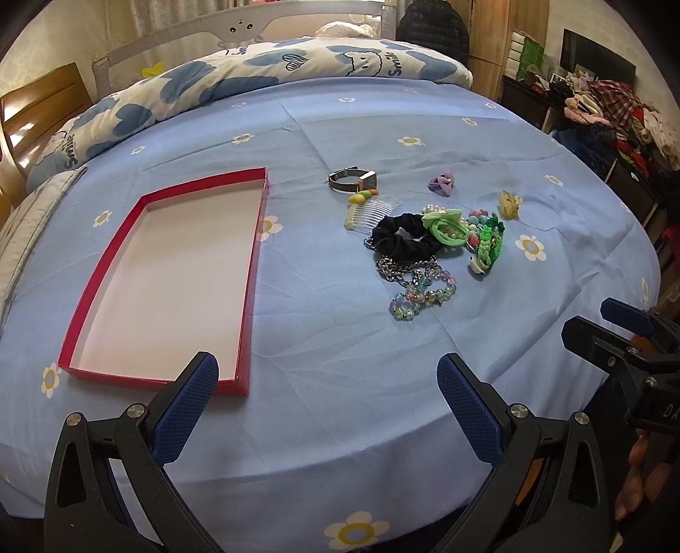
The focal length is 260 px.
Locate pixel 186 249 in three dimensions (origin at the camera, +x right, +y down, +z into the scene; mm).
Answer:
(-163, -35, 270)

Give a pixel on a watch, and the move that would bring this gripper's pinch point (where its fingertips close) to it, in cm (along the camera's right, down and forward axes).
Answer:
(352, 181), offset (3.4, -17.1, 21.4)

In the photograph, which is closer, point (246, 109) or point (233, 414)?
point (233, 414)

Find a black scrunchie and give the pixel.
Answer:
(397, 240)

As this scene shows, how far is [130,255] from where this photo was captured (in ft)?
0.895

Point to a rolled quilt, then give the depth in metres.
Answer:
(254, 72), 0.650 metres

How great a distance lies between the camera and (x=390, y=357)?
0.603ft

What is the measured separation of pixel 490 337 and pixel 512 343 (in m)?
0.023

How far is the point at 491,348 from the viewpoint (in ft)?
0.582

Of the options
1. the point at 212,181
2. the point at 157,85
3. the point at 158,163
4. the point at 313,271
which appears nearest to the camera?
the point at 313,271

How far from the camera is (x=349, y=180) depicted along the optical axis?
34.6 centimetres

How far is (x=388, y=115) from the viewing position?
20.64 inches

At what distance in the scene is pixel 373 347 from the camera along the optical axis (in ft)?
0.627

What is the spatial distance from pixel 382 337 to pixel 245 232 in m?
0.187

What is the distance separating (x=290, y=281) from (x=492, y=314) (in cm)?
18.7

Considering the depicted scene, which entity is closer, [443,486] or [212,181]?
[443,486]

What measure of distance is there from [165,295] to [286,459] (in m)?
0.192

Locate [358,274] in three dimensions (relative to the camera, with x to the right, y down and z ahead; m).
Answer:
(0.028, -0.005, 0.240)

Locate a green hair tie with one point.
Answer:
(444, 229)

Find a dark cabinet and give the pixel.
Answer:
[525,101]

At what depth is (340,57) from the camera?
2.321 feet

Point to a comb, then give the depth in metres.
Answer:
(369, 210), 0.299 metres

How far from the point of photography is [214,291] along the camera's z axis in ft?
0.759
